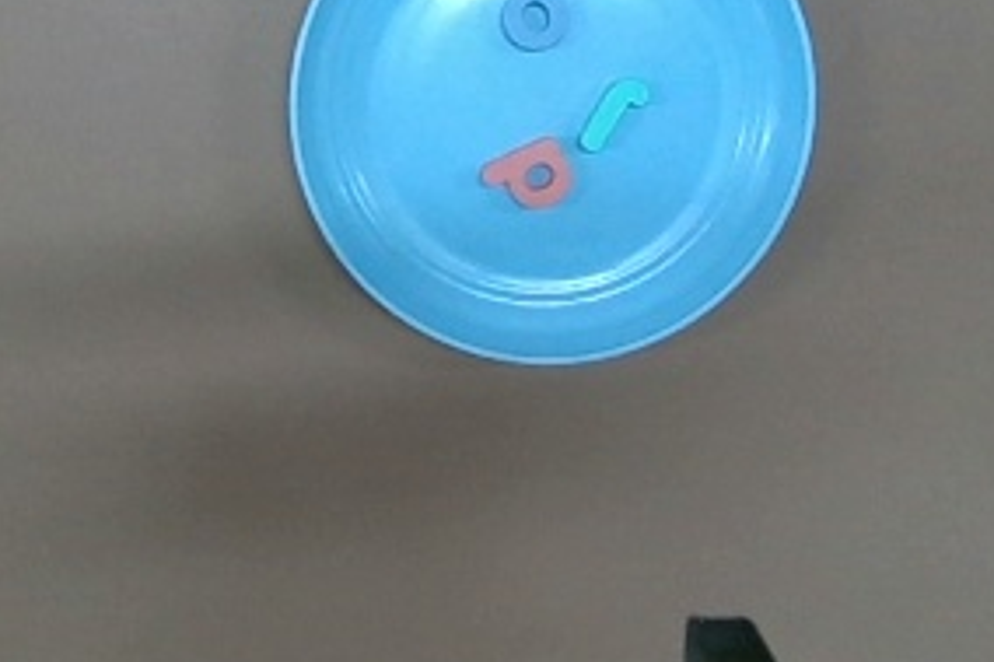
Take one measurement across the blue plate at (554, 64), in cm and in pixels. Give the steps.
Actual size ≈ 19.7 cm
Edge pixels: (292, 101), (813, 101)
Apparent size = 813 - 292 = 521 px
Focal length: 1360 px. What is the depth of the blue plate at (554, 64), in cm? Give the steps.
Distance = focal length * actual size / apparent size = 1360 * 19.7 / 521 = 51.4 cm
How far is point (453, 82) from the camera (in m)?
0.525
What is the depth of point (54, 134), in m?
0.529
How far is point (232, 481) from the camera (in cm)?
54.7
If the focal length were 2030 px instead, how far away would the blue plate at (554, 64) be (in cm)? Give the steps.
Distance = focal length * actual size / apparent size = 2030 * 19.7 / 521 = 76.8 cm
